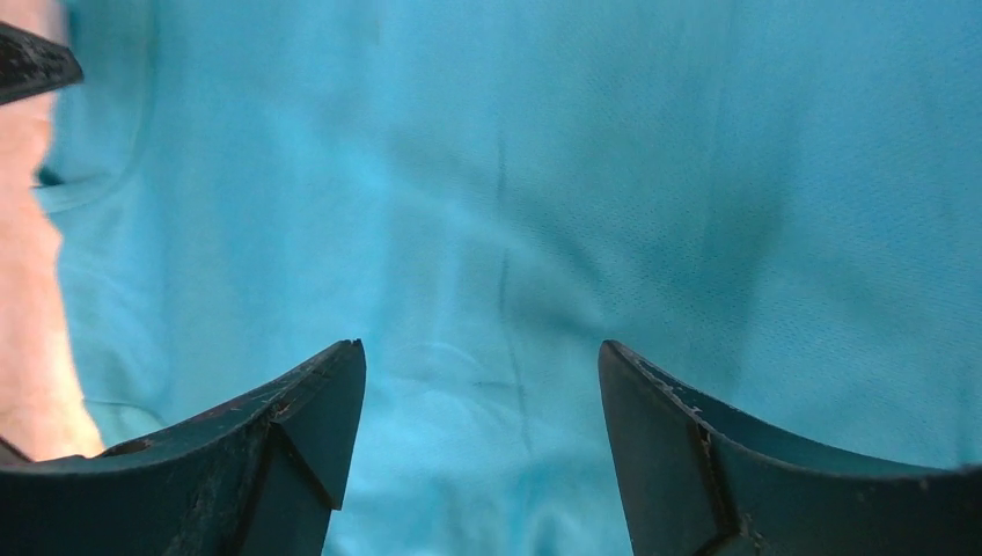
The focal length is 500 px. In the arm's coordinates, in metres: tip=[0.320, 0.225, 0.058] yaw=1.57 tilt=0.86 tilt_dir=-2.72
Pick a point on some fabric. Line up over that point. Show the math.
Fabric: pixel (482, 184)
Going straight down, the gripper lands at: (523, 328)
Offset right in the picture ~ -0.016 m
Offset up in the picture ~ 0.052 m
Picture right, in the arm's axes = (cos(yaw), sin(yaw)) = (cos(1.57), sin(1.57)) = (0.001, 1.000)
Picture up, in the arm's axes = (-sin(yaw), cos(yaw)) = (-1.000, 0.001)
Move = offset right * picture right + offset up * picture up = -0.016 * (0.001, 1.000) + 0.052 * (-1.000, 0.001) = (-0.052, -0.016) m
Goal = tip + move = (0.320, 0.225) + (-0.052, -0.016) = (0.268, 0.209) m
Distance to move = sqrt((-0.052)**2 + (-0.016)**2) = 0.054 m
Already lined up (within 0.02 m)? 0.054 >= 0.02, so no
